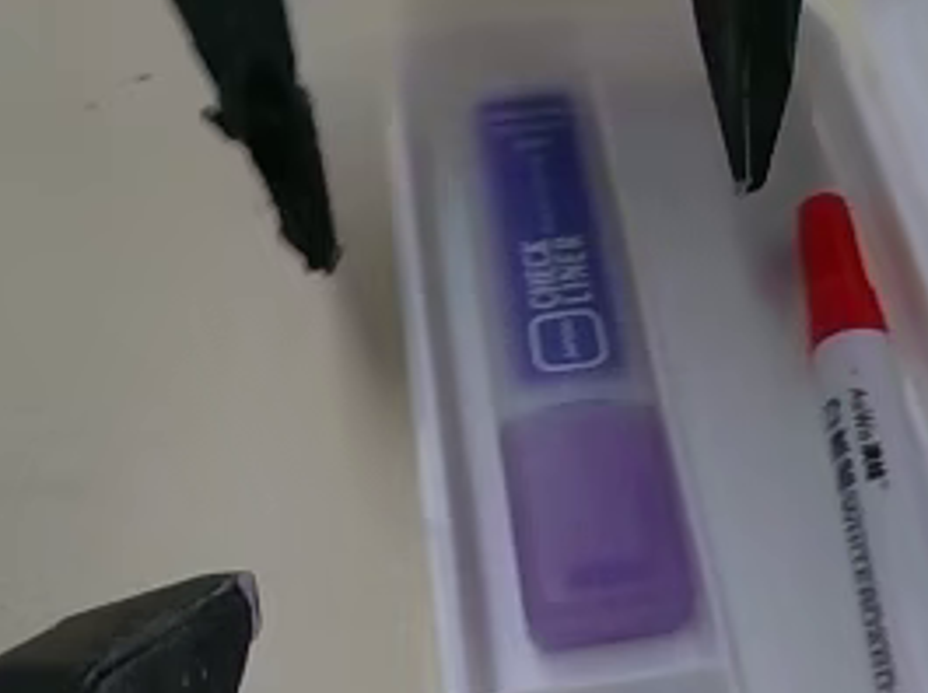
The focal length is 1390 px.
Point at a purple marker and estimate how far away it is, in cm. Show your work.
Pixel: (597, 512)
Edges: (500, 379), (642, 358)
Size in pixels = sqrt((642 - 500)^2 + (379 - 358)^2) = 144 px
Actual size: about 2.3 cm
Distance = focal length * actual size / size in pixels = 1390 * 2.3 / 144 = 22.2 cm
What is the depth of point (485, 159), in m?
0.24
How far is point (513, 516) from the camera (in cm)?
21.2
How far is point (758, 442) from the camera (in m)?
0.23
